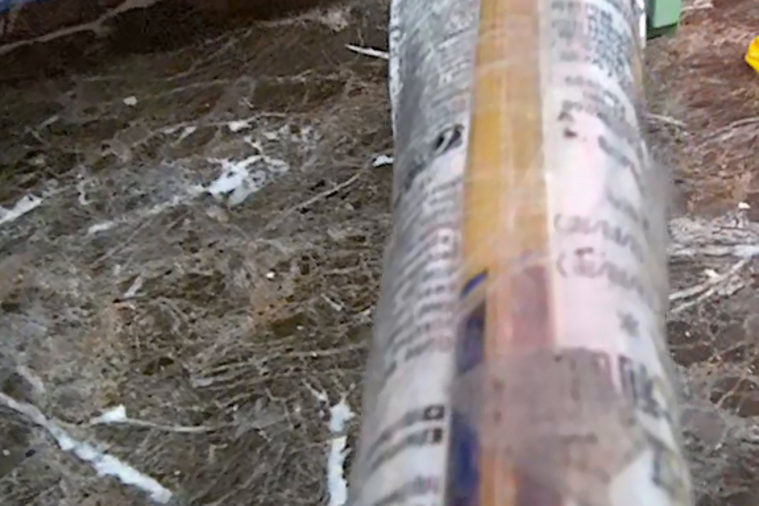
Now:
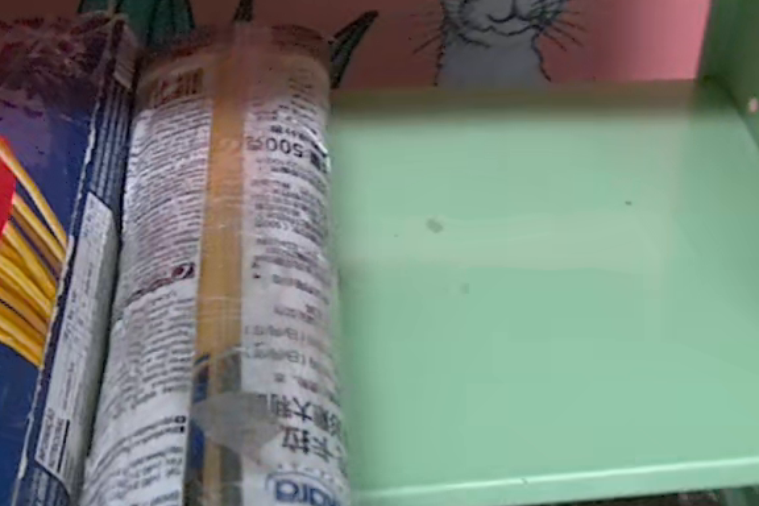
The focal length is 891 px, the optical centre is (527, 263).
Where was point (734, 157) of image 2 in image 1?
out of view
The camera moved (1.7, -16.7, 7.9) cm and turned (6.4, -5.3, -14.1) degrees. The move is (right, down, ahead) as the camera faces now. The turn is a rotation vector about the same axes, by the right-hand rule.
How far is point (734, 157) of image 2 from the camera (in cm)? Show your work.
Match in image 1: out of view, so can't triangulate
Depth ~ 35.5 cm
